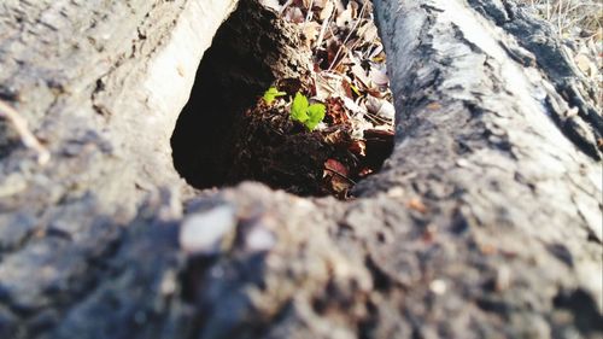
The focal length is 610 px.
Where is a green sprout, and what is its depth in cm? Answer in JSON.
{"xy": [306, 111], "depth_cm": 43.5}
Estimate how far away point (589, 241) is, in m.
0.24
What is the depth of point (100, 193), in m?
0.23
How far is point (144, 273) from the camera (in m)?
0.21
